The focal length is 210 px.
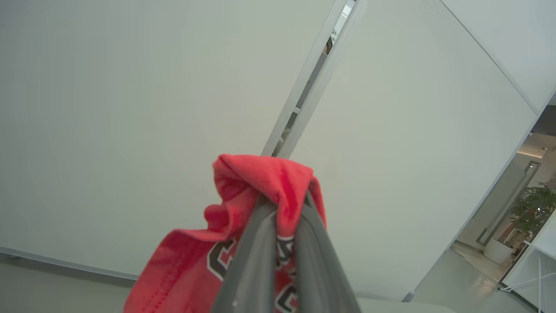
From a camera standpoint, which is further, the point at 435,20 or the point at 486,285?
the point at 486,285

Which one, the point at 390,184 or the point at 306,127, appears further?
the point at 390,184

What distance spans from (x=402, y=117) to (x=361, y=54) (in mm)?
254

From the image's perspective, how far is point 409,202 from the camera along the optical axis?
81.8cm

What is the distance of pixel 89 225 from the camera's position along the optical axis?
567mm

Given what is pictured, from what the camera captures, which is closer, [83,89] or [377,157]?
[83,89]

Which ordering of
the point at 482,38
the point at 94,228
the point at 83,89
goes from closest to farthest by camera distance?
the point at 83,89 → the point at 94,228 → the point at 482,38

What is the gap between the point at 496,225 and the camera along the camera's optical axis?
10.310 feet

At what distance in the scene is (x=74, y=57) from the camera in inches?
17.41

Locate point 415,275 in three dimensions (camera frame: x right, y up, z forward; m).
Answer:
(0.645, -0.560, 0.981)

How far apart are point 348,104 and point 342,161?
0.598 feet

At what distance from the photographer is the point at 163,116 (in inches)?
20.80

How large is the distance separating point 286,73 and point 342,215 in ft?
1.695

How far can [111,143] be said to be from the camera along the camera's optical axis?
51.8 cm

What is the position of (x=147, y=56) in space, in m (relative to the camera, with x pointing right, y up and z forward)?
(-0.297, 0.228, 0.477)

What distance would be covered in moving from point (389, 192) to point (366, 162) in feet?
0.563

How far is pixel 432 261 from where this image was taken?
3.191ft

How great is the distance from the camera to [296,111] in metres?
0.619

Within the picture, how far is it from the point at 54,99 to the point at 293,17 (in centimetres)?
59.0

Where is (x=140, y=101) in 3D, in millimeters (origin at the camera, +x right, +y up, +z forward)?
(-331, 132, 504)

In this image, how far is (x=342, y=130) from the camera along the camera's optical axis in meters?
0.656

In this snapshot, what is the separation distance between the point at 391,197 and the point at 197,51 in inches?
30.99

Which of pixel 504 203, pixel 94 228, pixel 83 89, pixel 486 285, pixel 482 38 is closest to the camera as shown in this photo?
pixel 83 89
